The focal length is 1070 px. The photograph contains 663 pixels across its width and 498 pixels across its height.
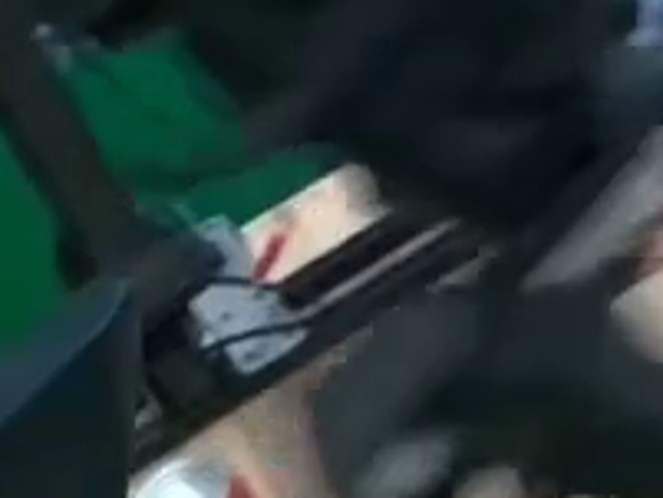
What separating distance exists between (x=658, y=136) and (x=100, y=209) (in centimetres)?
47.3

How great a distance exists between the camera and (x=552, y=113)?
209 millimetres

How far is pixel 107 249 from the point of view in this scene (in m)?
0.66

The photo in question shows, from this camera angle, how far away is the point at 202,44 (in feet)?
0.88

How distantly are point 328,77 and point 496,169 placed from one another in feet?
0.15

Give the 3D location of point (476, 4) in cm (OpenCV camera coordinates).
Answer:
(2.8, -4.7, 20.4)

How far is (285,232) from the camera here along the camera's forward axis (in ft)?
2.93

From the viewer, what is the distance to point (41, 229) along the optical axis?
172.8cm

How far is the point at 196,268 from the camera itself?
72.7 cm

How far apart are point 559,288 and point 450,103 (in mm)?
50

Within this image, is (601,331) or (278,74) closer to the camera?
(601,331)

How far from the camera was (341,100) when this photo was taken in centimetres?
23.5

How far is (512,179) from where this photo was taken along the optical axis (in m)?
0.21

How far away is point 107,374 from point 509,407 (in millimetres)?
98

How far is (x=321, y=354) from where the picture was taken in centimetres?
78.1

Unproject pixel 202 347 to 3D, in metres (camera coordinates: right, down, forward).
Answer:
(-0.089, 0.067, 0.768)

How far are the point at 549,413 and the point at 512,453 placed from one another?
1.3 cm

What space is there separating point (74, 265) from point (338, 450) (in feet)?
1.71

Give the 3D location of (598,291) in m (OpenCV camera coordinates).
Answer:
(0.048, 0.007, 0.192)
